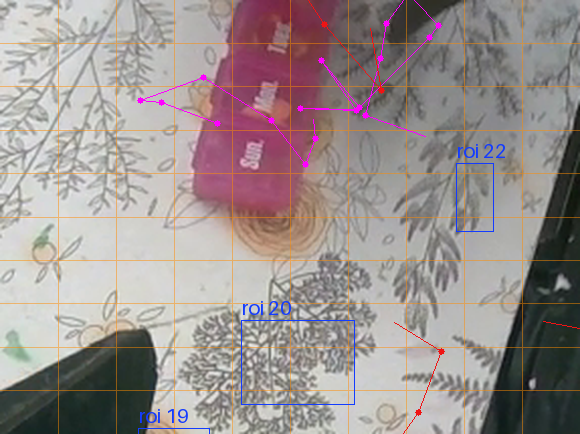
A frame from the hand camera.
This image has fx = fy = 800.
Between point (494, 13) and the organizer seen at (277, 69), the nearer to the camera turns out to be the organizer seen at (277, 69).
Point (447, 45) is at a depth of 370 millimeters.
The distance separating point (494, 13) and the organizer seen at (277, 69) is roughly 128 millimeters.
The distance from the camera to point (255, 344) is 299 millimeters.
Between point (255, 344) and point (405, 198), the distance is 90 millimeters.
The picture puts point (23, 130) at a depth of 316 millimeters.
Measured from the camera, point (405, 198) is 335 millimeters away.
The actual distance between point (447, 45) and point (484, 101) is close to 32 millimeters.
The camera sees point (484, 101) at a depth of 362 millimeters.
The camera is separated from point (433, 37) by 370 millimeters.
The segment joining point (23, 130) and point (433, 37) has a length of 183 millimeters.
